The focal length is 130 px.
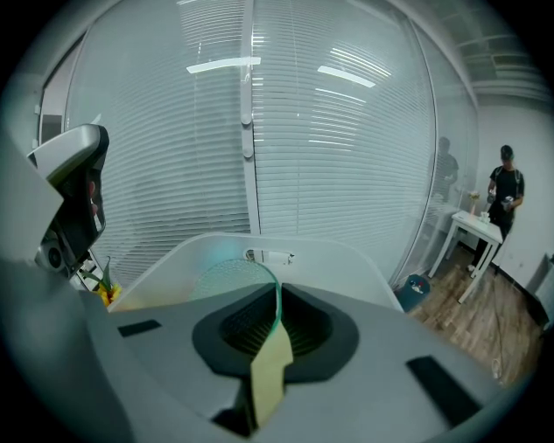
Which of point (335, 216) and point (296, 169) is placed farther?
point (335, 216)

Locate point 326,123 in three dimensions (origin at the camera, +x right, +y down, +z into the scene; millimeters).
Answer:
(157, -311, 346)

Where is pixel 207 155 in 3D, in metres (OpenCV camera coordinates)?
(-0.212, -0.200, 0.354)

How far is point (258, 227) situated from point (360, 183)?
418mm

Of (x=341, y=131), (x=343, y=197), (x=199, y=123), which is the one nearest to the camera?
(x=199, y=123)

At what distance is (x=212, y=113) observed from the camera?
301mm

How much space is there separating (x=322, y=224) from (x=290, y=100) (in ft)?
1.44

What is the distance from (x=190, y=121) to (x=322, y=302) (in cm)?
50.9

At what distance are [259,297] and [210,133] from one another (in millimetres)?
440

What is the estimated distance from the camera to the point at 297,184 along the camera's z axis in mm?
425

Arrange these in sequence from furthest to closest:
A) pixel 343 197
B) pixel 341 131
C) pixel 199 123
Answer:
pixel 343 197
pixel 341 131
pixel 199 123

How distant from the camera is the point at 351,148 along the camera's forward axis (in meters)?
0.39

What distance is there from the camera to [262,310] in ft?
0.28

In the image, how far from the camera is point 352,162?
411mm

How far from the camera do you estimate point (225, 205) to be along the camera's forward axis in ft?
1.40

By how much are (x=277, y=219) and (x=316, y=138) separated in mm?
301

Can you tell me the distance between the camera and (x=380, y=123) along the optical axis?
0.34m

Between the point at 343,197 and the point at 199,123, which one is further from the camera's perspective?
the point at 343,197

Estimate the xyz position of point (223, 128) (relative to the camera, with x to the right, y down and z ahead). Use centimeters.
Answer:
(-15.8, -27.5, 32.6)

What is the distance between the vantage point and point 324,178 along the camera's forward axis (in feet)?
1.40

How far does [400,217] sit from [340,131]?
558mm

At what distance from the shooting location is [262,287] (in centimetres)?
9.5
